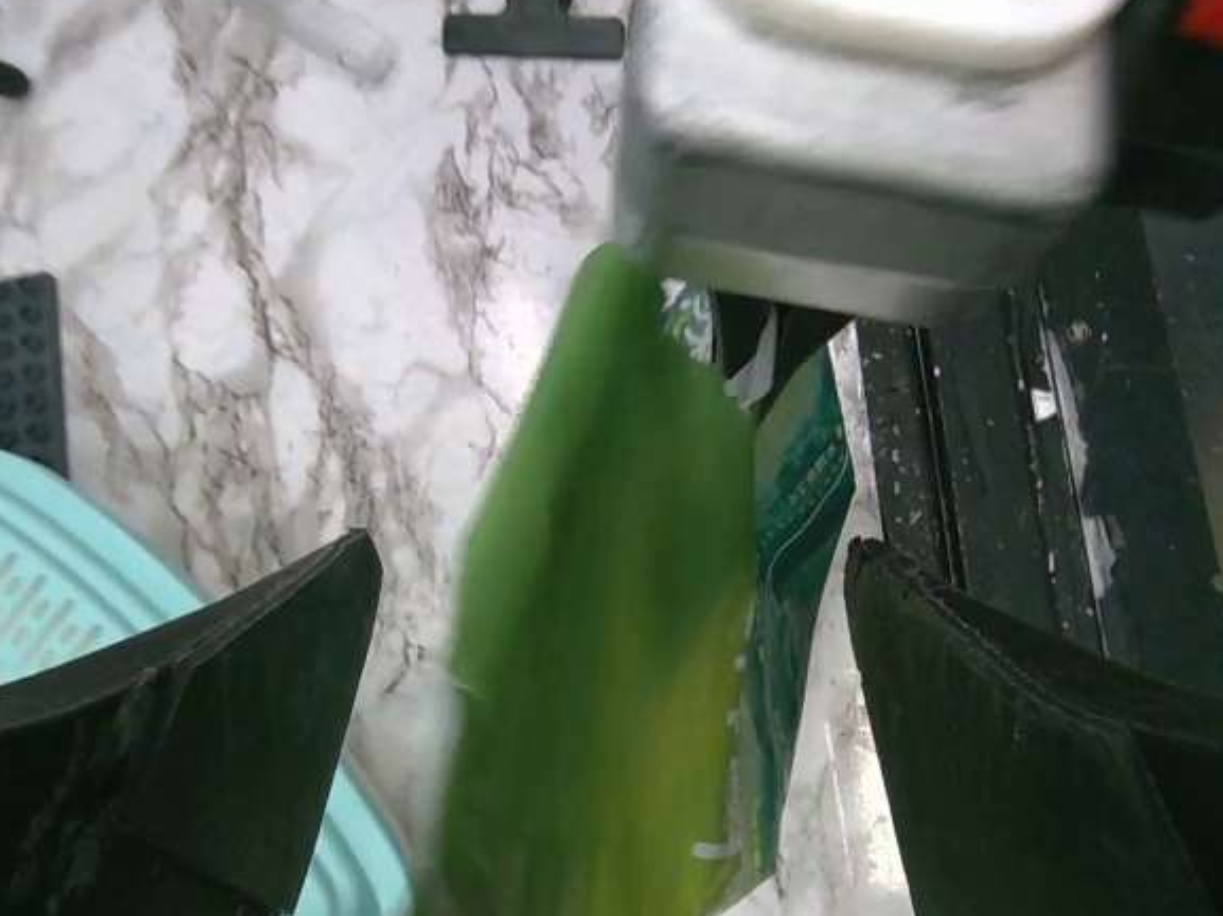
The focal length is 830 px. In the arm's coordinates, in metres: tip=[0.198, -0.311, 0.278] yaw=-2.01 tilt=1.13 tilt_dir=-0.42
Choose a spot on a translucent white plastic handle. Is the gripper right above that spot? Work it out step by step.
Translucent white plastic handle: pixel (376, 56)
Spot straight below the gripper: (656, 632)
Gap right in the image: about -0.155 m
Gap up in the image: about 0.316 m
Image right, in the arm's axes = (cos(yaw), sin(yaw)) = (cos(-2.01), sin(-2.01)) = (-0.425, -0.905)
Image up, in the arm's axes = (-sin(yaw), cos(yaw)) = (0.905, -0.425)
Move = gap right * image right + gap up * image up = -0.155 * (-0.425, -0.905) + 0.316 * (0.905, -0.425) = (0.352, 0.006) m
Target = tip + move = (0.198, -0.311) + (0.352, 0.006) = (0.550, -0.305) m
Length of the move = sqrt(0.352^2 + 0.006^2) = 0.352 m
Lined up (within 0.02 m)? 0.352 >= 0.02, so no
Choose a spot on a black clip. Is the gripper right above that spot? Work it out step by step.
Black clip: pixel (537, 28)
Spot straight below the gripper: (656, 632)
Gap right in the image: about -0.063 m
Gap up in the image: about 0.325 m
Image right, in the arm's axes = (cos(yaw), sin(yaw)) = (cos(-2.01), sin(-2.01)) = (-0.425, -0.905)
Image up, in the arm's axes = (-sin(yaw), cos(yaw)) = (0.905, -0.425)
Move = gap right * image right + gap up * image up = -0.063 * (-0.425, -0.905) + 0.325 * (0.905, -0.425) = (0.321, -0.081) m
Target = tip + move = (0.198, -0.311) + (0.321, -0.081) = (0.519, -0.392) m
Length of the move = sqrt(0.321^2 + (-0.081)^2) = 0.331 m
Lined up (within 0.02 m)? 0.331 >= 0.02, so no
